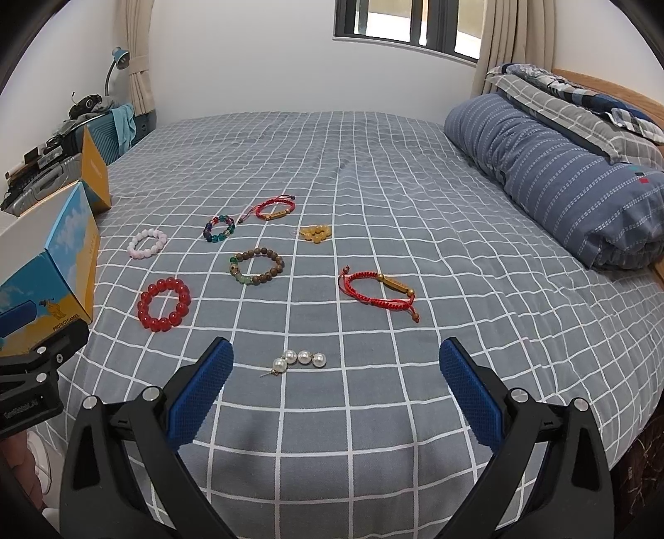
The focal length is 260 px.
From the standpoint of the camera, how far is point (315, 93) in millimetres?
958

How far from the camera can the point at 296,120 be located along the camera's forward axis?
0.925 metres

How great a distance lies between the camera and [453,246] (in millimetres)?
348

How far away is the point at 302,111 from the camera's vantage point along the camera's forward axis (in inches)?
39.92

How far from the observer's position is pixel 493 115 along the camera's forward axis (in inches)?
23.01

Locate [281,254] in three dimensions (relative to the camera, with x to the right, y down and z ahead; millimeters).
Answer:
(-69, -19, 306)

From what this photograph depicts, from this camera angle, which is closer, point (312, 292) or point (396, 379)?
point (396, 379)

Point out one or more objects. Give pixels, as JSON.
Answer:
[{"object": "red cord bracelet", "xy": [380, 292]}, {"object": "rolled striped duvet", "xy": [560, 178]}]

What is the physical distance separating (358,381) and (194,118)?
1359mm

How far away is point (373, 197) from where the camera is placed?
18.33 inches

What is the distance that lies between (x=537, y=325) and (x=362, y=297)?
0.223 m

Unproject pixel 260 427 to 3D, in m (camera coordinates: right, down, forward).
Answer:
(-0.057, 0.115, 0.155)

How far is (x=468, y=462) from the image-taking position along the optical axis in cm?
13.4

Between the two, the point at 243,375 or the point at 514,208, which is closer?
the point at 243,375

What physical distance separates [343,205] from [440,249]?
0.178 metres

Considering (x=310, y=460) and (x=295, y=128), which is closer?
(x=310, y=460)

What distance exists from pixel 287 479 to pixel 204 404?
4.14 inches

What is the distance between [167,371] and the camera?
0.178 m
